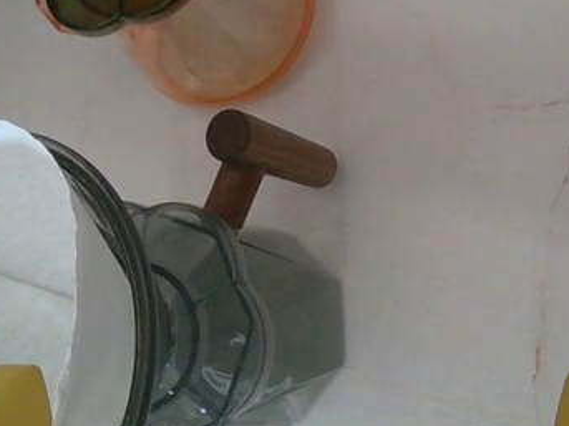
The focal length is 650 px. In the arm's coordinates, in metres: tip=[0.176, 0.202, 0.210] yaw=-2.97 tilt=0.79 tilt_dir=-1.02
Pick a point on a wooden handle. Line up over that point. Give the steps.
Wooden handle: pixel (254, 150)
Where the gripper would land: (461, 359)
Offset right in the image ~ -0.058 m
Offset up in the image ~ 0.073 m
Image right, in the arm's axes = (cos(yaw), sin(yaw)) = (cos(-2.97), sin(-2.97)) = (-0.985, -0.171)
Image up, in the arm's axes = (-sin(yaw), cos(yaw)) = (0.171, -0.985)
Move = offset right * image right + offset up * image up = -0.058 * (-0.985, -0.171) + 0.073 * (0.171, -0.985) = (0.070, -0.062) m
Goal = tip + move = (0.176, 0.202) + (0.070, -0.062) = (0.246, 0.140) m
Distance to move = sqrt(0.070**2 + (-0.062)**2) = 0.094 m
Lined up before moving (within 0.02 m)? 0.094 >= 0.02, so no
